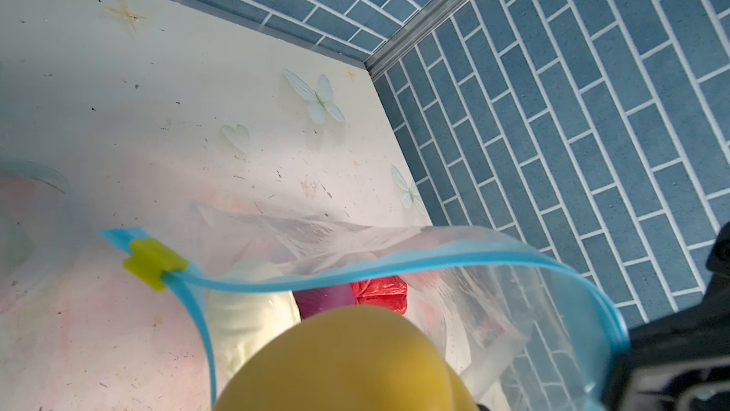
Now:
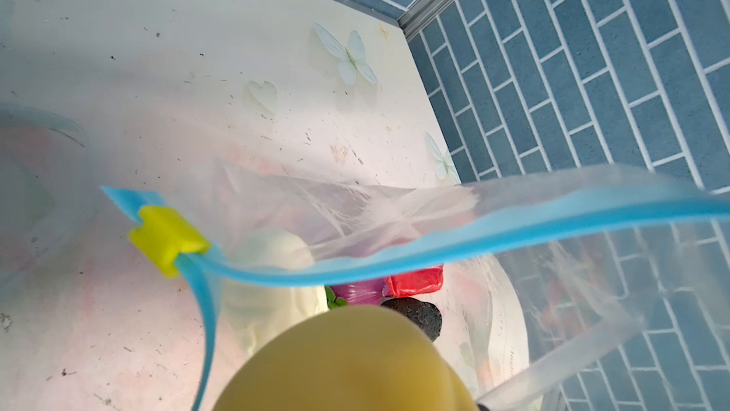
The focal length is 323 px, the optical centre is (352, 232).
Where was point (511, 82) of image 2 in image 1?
[467, 120]
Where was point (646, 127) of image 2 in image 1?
[583, 160]
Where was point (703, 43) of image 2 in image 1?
[623, 90]
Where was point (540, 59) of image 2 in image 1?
[491, 100]
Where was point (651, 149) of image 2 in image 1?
[589, 179]
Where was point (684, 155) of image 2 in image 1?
[616, 184]
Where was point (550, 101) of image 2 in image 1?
[501, 137]
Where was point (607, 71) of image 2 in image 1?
[548, 111]
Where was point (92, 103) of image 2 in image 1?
[73, 152]
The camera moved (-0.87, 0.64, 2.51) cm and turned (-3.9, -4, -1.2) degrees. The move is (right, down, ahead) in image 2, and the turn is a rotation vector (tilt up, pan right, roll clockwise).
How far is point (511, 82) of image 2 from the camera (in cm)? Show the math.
In image 1: (467, 120)
Lens distortion: small, but non-square pixels can throw off triangulation
Depth by eye ~ 58.8 cm
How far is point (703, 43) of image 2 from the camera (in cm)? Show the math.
In image 1: (623, 90)
Lens distortion: small, but non-square pixels can throw off triangulation
Depth by eye ~ 43.6 cm
